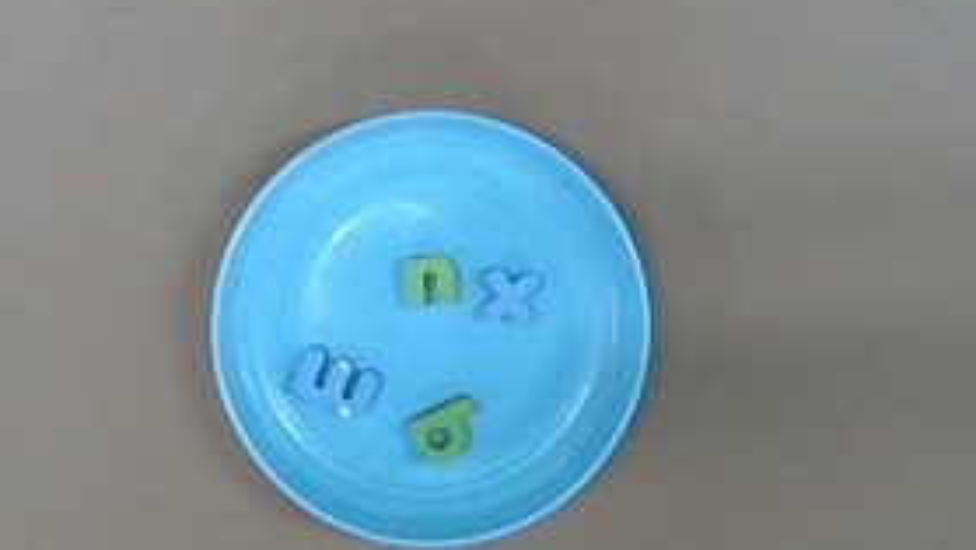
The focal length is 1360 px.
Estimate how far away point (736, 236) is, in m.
0.646
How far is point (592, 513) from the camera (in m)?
0.647
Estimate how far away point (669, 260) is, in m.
0.645
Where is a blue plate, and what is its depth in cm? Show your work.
Position in the image: (428, 331)
Edge pixels: (211, 329), (648, 329)
Size in pixels = 648 - 211 = 437 px
Real size ≈ 20.0 cm
Depth = focal length · real size / size in pixels = 1360 · 20.0 / 437 = 62.2 cm
